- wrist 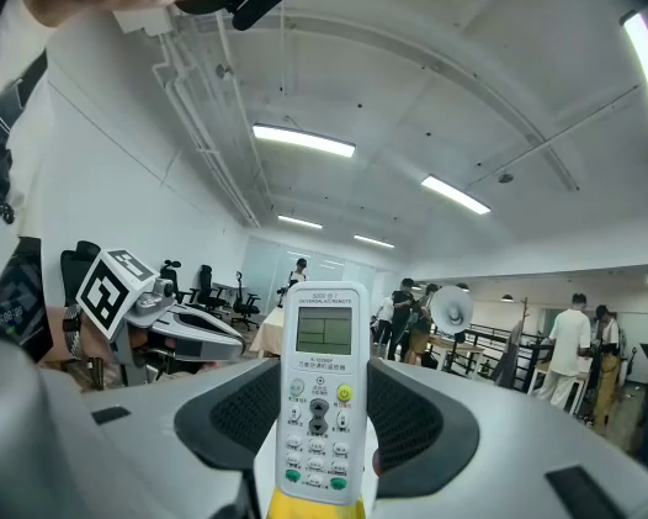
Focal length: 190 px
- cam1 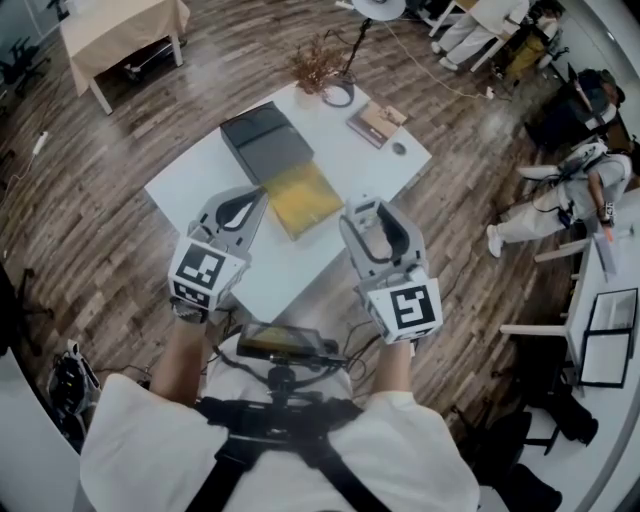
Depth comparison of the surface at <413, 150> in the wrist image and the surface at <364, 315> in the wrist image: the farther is the surface at <413, 150> in the wrist image.
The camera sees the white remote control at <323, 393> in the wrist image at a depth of nine centimetres.
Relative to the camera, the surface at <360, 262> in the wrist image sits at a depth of six hundred seven centimetres.
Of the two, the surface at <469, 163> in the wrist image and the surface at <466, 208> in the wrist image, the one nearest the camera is the surface at <469, 163> in the wrist image.
